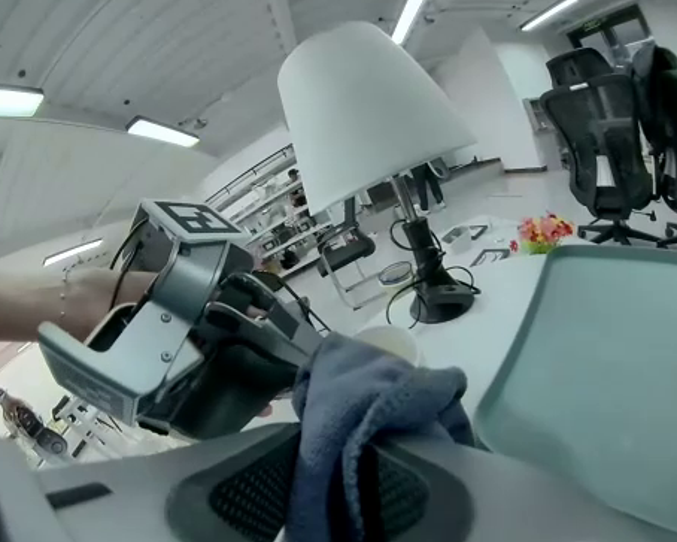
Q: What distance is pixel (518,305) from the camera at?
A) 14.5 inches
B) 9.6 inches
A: B
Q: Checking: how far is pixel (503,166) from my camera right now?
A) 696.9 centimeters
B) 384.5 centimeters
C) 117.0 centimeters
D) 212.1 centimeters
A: B
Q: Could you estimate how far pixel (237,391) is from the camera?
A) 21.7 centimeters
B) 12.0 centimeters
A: B
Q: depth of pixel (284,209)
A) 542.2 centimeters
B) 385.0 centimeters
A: B
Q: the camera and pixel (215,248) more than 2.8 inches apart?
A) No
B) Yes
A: B
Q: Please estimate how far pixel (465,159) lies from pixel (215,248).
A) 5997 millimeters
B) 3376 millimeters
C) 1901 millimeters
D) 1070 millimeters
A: A
